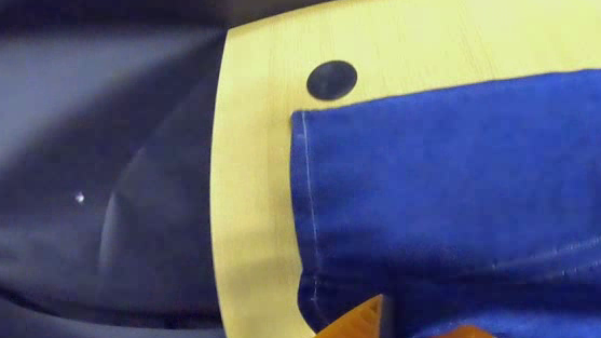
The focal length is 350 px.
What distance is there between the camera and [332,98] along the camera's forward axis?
15.40 inches

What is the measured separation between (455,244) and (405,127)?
145 mm

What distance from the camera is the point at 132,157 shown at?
1.792ft

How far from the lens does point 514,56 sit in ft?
1.096

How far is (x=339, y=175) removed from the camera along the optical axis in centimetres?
35.3

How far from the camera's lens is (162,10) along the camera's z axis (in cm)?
37.0

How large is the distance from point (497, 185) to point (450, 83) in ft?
0.469

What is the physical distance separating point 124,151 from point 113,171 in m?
0.043

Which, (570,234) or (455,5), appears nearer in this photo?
(570,234)

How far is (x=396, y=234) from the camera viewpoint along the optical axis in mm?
309

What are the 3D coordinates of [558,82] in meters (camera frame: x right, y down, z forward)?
(0.279, -0.108, 0.291)

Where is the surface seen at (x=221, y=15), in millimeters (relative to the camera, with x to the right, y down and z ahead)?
(-123, -230, 428)

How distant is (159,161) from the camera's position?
55.1 cm

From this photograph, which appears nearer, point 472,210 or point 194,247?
point 472,210

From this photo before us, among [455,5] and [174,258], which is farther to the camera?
[174,258]

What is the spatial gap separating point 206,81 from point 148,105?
0.106 m

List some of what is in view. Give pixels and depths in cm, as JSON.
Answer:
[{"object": "jeans", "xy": [568, 202], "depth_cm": 25.4}, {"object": "wooden table", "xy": [492, 24], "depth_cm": 35.8}]

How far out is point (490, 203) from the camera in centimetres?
28.6
